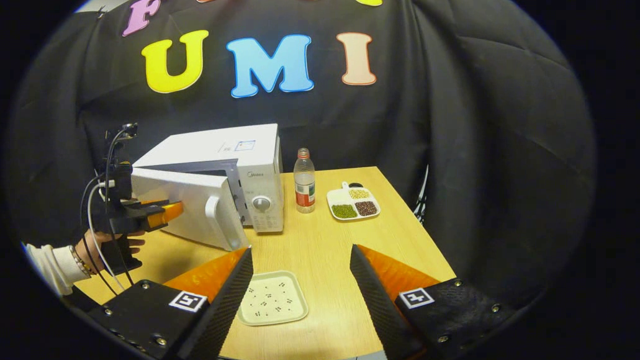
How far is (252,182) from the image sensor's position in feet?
1.320

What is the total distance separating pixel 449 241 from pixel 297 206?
69.7cm

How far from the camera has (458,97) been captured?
0.584 meters

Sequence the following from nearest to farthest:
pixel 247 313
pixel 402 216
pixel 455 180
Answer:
1. pixel 247 313
2. pixel 402 216
3. pixel 455 180

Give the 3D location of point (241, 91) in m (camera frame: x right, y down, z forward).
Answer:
(-0.298, -0.386, 0.647)

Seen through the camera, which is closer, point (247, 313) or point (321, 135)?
point (247, 313)

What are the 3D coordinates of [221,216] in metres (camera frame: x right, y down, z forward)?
(-0.187, 0.083, 0.344)

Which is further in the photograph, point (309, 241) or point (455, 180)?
point (455, 180)

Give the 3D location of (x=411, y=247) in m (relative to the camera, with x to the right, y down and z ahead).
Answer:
(0.248, 0.204, 0.461)

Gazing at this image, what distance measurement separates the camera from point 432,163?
29.33 inches

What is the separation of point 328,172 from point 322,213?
0.261m

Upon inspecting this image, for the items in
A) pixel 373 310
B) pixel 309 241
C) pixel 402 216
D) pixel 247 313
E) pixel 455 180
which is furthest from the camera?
pixel 455 180

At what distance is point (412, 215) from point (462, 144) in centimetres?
39.4

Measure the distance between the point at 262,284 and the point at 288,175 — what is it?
0.487 meters

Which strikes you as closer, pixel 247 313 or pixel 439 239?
pixel 247 313

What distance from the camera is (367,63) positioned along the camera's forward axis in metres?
0.682

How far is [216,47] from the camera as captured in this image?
1.734 ft

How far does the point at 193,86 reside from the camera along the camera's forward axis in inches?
23.00

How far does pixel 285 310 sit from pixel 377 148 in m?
0.790

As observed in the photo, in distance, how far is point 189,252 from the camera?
405 mm

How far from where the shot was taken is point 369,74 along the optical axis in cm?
70.8

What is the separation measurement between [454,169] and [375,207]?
40.4 cm

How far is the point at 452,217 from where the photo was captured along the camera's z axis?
693 mm
